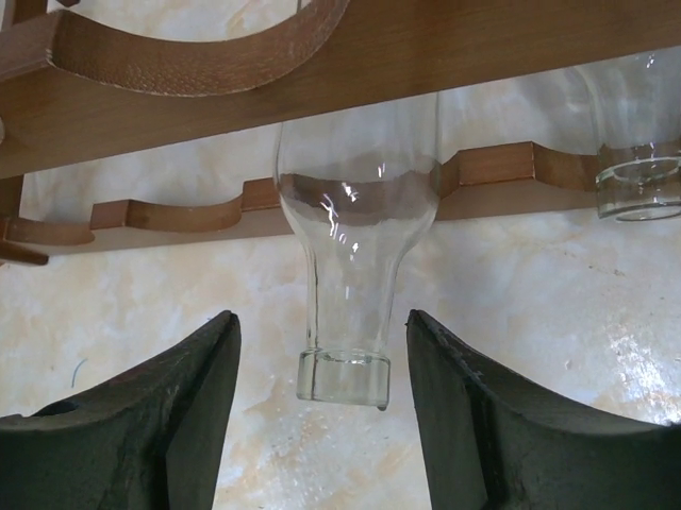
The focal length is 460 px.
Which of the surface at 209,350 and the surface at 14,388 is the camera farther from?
the surface at 14,388
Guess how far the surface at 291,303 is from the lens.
roughly 23.8 centimeters
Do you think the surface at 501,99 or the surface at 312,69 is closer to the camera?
the surface at 312,69
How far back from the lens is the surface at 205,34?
roughly 29.4 centimeters
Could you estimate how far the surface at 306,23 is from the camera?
roughly 9.4 centimeters
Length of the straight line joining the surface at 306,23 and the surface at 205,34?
roughly 23.6 centimeters
